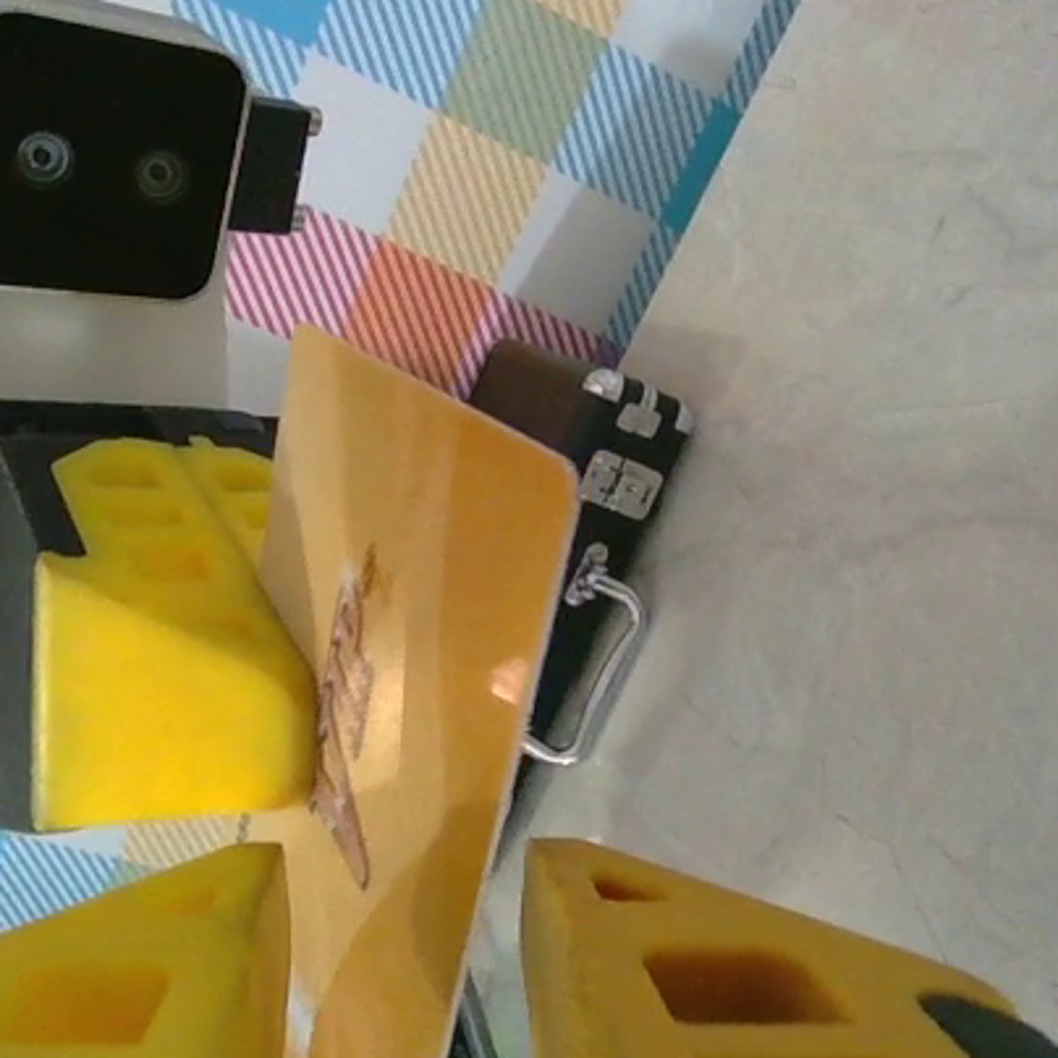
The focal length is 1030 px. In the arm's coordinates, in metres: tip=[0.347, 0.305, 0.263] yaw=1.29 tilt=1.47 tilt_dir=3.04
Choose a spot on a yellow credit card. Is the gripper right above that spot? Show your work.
Yellow credit card: pixel (417, 538)
Where the gripper would land: (406, 898)
Gap right in the image: about 0.023 m
Gap up in the image: about 0.020 m
Image right, in the arm's axes = (cos(yaw), sin(yaw)) = (cos(1.29), sin(1.29)) = (0.277, 0.961)
Image up, in the arm's axes = (-sin(yaw), cos(yaw)) = (-0.961, 0.277)
Move = gap right * image right + gap up * image up = 0.023 * (0.277, 0.961) + 0.020 * (-0.961, 0.277) = (-0.013, 0.028) m
New position = tip + move = (0.347, 0.305) + (-0.013, 0.028) = (0.334, 0.333) m
Distance to move = sqrt((-0.013)^2 + 0.028^2) = 0.031 m
Lined up (within 0.02 m)? 0.031 >= 0.02, so no
